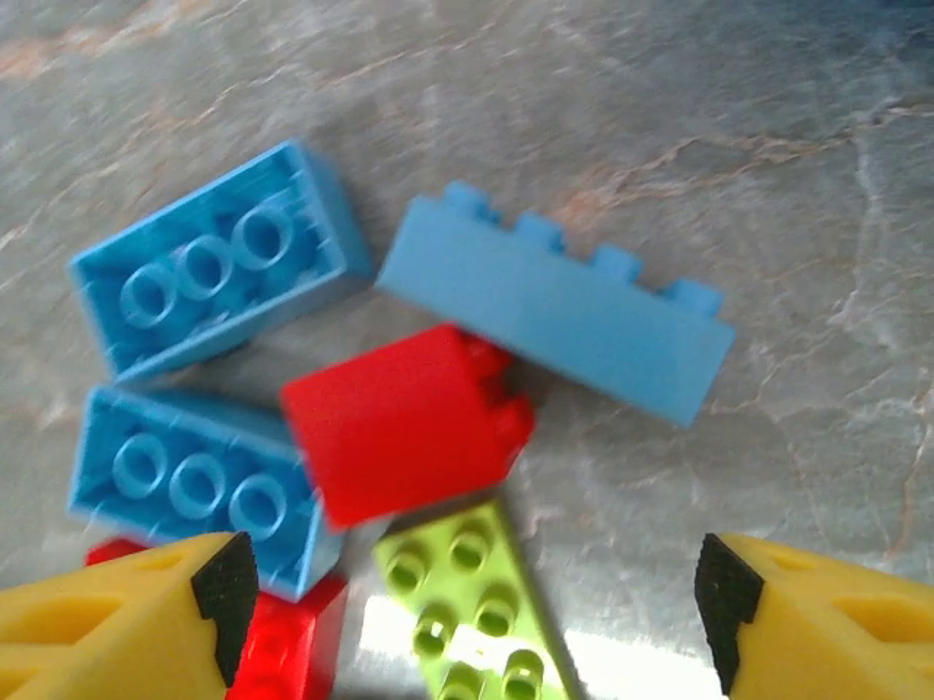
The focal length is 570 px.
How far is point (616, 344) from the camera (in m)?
0.101
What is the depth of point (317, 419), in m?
0.114
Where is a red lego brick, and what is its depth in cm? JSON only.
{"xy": [406, 426], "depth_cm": 11.1}
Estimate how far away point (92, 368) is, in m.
0.162
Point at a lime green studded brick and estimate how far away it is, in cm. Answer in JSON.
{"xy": [485, 645], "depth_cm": 13.1}
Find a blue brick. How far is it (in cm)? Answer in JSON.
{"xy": [647, 349], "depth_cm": 10.0}
